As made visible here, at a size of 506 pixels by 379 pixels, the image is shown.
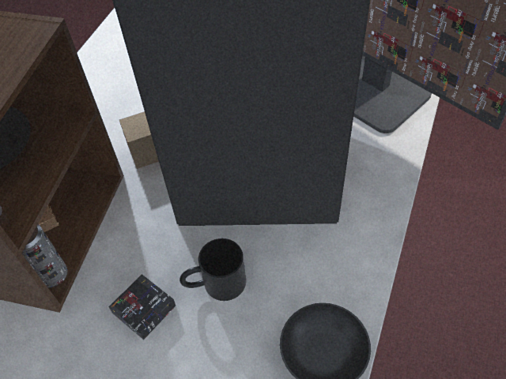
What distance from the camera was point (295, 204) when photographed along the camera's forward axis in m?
0.954

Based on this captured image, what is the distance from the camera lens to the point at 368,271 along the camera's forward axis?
3.087ft

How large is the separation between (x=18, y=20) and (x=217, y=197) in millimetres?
404

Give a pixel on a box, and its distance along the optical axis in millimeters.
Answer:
[139,140], 1041 millimeters

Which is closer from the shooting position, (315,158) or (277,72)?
(277,72)

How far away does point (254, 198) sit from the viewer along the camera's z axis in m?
0.941

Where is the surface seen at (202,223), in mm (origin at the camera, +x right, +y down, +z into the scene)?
(-93, 62, 1006)

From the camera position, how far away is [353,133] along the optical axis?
1127mm

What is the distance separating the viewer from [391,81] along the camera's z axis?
47.15 inches

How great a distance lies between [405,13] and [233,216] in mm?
478

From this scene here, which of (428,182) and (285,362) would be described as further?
(428,182)

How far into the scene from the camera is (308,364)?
847 mm

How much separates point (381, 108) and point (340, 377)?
1.876 ft

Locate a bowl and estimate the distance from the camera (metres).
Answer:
[325,343], 0.865 metres

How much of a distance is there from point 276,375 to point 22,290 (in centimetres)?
42.0

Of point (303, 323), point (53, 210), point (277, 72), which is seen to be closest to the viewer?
point (277, 72)

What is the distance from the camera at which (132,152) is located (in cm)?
105.8

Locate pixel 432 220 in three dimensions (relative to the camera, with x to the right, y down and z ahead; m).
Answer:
(0.556, 0.097, 1.721)

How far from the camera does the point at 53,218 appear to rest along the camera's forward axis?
3.257 feet
